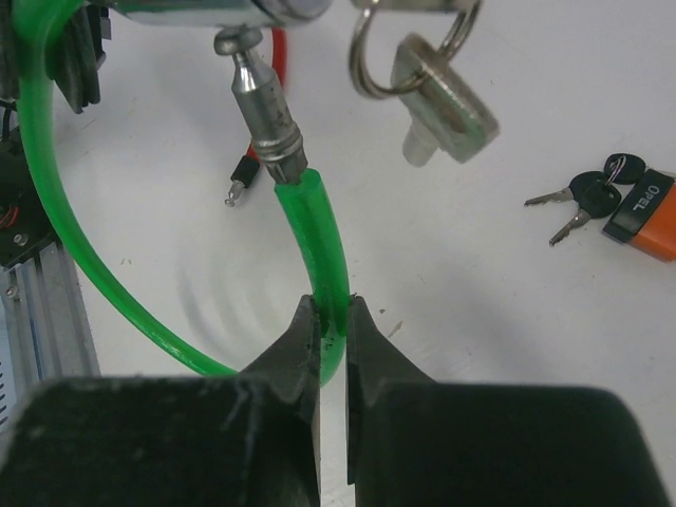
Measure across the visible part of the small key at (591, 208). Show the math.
Actual size ≈ 5.1 cm
Opposite edges: (556, 243), (613, 187)
Apparent size = √((613 - 556)² + (243 - 187)²) = 80 px
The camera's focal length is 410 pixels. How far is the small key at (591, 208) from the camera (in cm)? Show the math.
Distance from the camera = focal length × actual size / apparent size = 410 × 5.1 / 80 = 26.1 cm
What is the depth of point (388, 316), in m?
0.293
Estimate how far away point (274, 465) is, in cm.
4.3
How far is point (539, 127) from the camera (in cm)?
31.0
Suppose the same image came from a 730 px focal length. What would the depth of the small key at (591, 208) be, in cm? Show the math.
Distance from the camera = focal length × actual size / apparent size = 730 × 5.1 / 80 = 46.5 cm
